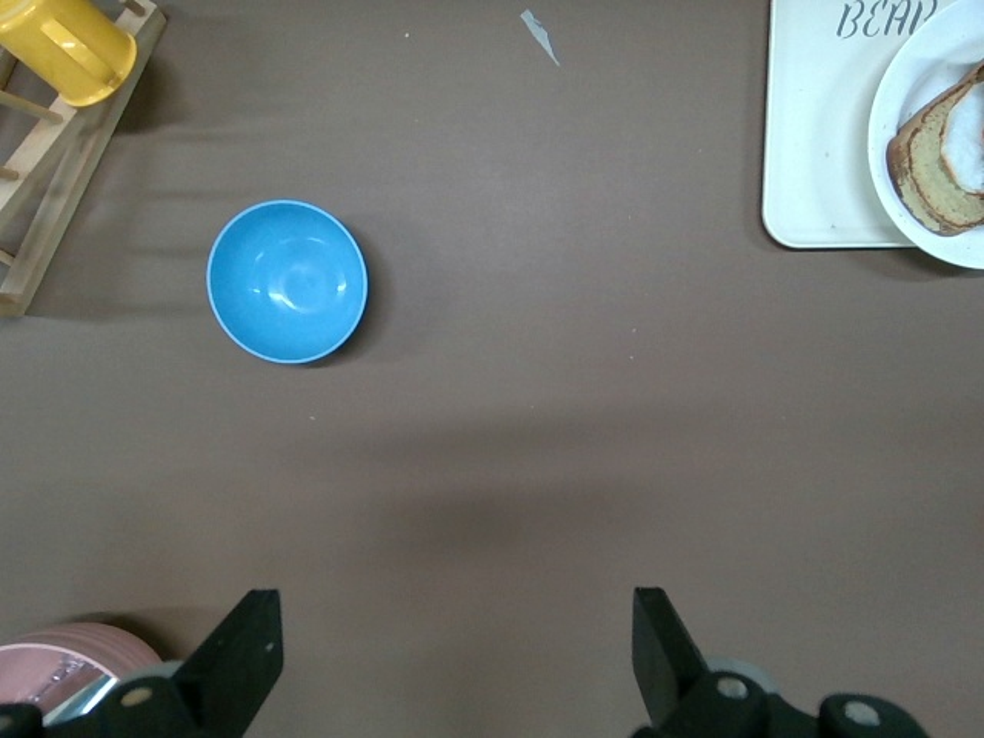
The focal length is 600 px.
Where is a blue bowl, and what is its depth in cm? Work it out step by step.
Location: (288, 280)
Endpoints: (286, 200), (286, 362)
Size in pixels = 362 - 200 = 162 px
Actual size ~ 13.7 cm
Distance from the camera = focal length * actual size / size in pixels = 600 * 13.7 / 162 = 50.7 cm
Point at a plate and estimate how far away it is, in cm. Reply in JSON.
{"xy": [941, 53], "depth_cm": 50.2}
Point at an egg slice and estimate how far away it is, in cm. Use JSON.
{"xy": [955, 142], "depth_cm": 48.9}
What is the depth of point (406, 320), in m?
0.550
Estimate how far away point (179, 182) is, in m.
0.537
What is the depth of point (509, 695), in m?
0.593
